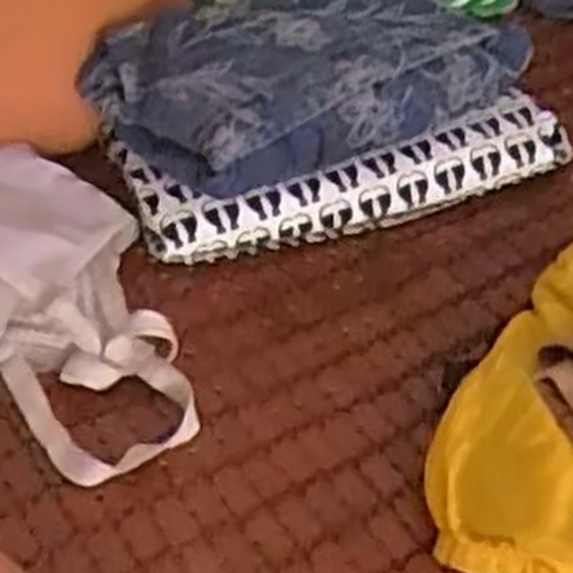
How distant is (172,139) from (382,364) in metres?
0.197

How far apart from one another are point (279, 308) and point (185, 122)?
0.431 ft

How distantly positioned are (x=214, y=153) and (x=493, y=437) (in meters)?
0.240

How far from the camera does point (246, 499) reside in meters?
0.580

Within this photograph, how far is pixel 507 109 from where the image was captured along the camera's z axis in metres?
0.771

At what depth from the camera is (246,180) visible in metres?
0.679

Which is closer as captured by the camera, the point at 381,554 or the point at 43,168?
the point at 381,554

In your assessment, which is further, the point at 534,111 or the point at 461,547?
the point at 534,111

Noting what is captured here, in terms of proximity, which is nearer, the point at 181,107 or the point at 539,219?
the point at 181,107

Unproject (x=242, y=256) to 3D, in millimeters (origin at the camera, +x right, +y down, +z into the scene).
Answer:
(-28, -20, 711)

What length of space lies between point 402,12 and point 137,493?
36.6cm

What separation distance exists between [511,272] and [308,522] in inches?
9.26

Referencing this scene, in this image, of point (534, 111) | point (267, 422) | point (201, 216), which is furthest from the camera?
point (534, 111)

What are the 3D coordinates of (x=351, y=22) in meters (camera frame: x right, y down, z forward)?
(0.043, -0.177, 0.718)

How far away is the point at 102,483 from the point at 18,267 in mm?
145

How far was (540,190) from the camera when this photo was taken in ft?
2.532

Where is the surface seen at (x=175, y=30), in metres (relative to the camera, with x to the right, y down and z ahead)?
(-0.074, -0.171, 0.721)

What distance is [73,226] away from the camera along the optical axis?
680mm

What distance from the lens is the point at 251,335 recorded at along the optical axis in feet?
2.224

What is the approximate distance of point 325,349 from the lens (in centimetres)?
66.9

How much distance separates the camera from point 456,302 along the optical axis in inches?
27.28

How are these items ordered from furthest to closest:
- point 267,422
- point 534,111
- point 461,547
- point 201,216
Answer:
point 534,111
point 201,216
point 267,422
point 461,547

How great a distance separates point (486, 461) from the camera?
572 mm
